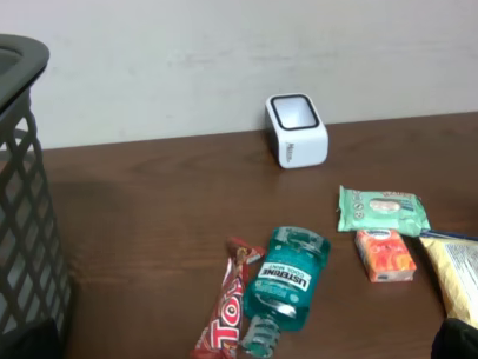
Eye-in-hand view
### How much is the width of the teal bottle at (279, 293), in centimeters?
about 6.4 centimeters

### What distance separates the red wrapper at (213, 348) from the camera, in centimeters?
about 37.7 centimeters

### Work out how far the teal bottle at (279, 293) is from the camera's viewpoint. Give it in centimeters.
about 40.4 centimeters

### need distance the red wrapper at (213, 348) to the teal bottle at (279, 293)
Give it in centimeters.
about 8.8 centimeters

